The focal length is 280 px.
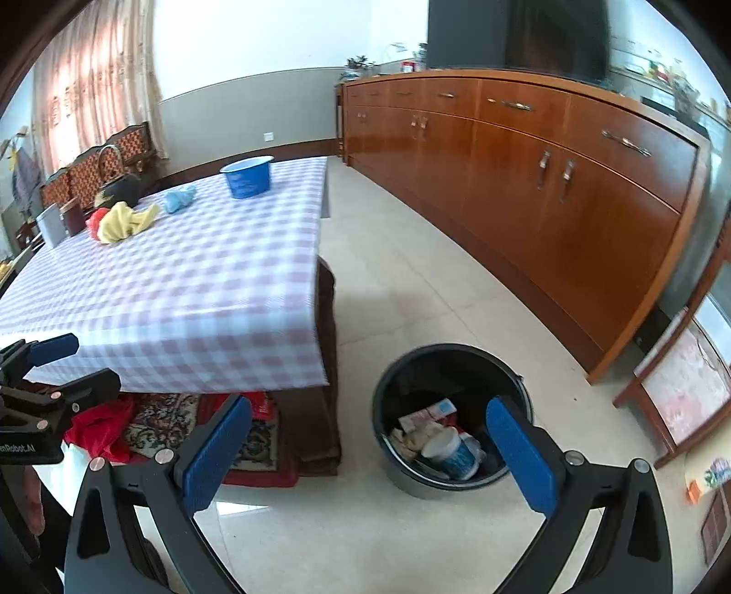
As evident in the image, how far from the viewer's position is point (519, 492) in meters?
0.45

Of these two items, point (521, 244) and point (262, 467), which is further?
point (521, 244)

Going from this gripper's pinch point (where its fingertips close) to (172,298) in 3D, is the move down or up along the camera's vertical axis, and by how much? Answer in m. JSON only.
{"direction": "up", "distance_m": 0.052}

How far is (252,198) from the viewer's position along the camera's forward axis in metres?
0.38

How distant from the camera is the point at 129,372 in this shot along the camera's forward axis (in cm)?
20.6

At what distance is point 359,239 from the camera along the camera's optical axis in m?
1.20

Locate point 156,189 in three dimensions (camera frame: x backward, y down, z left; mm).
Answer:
(-1842, -1154, 1955)

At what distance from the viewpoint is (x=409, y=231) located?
125.7 cm

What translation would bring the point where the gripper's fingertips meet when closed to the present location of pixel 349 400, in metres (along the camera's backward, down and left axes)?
(-0.510, 0.165, 0.046)

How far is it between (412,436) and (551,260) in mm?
663

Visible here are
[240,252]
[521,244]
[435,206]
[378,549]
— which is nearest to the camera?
[240,252]

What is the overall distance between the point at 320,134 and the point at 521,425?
294.7cm

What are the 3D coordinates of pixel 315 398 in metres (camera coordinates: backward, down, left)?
(-0.367, 0.113, 0.072)

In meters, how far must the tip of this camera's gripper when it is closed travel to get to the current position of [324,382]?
0.14

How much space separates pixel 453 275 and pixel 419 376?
63.3 cm

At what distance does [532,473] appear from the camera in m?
0.07

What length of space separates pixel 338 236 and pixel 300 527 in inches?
43.83

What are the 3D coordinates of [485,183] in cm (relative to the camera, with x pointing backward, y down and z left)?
(-87.8, -47.7, -42.5)

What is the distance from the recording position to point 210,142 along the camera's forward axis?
1977 millimetres

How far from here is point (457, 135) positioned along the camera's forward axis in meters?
0.91

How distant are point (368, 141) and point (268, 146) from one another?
47.37 inches

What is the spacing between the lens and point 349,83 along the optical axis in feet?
5.27

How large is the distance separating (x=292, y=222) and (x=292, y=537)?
549 millimetres

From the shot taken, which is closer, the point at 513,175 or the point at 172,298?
the point at 172,298

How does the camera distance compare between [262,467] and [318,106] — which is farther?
[318,106]

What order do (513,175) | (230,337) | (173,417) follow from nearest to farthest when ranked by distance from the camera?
(230,337), (173,417), (513,175)

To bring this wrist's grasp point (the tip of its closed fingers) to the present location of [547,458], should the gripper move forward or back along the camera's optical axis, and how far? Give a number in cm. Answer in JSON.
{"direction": "back", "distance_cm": 6.7}
